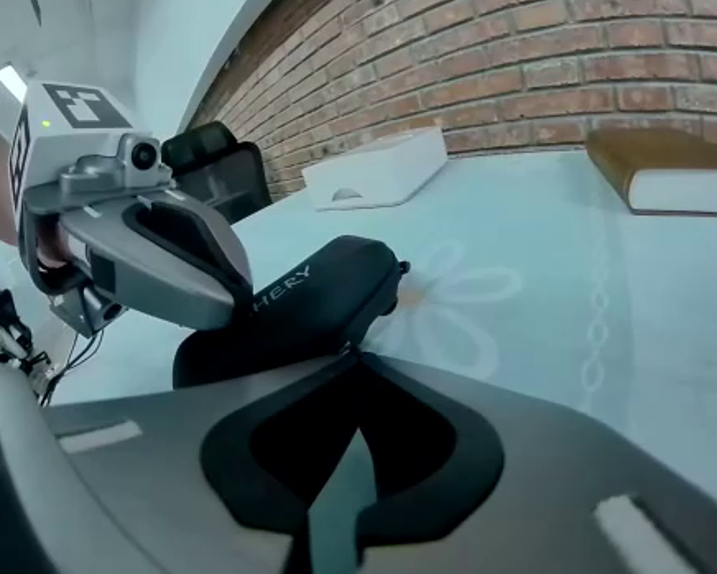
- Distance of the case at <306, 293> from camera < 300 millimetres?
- yes
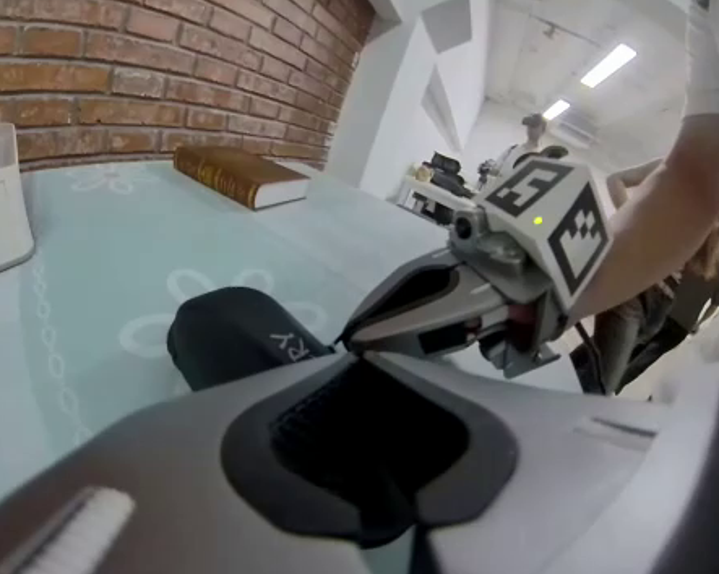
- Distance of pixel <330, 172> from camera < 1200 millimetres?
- yes
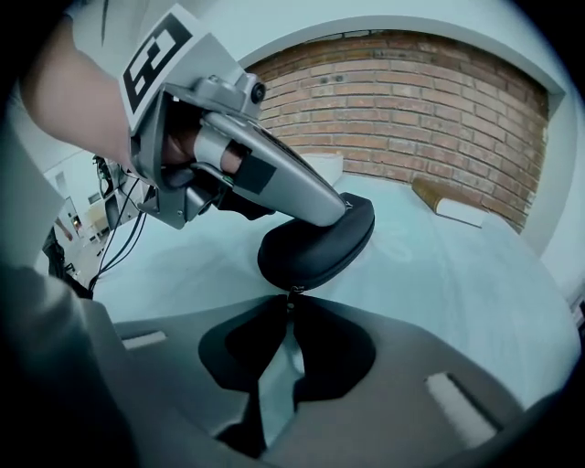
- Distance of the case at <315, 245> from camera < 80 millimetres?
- no
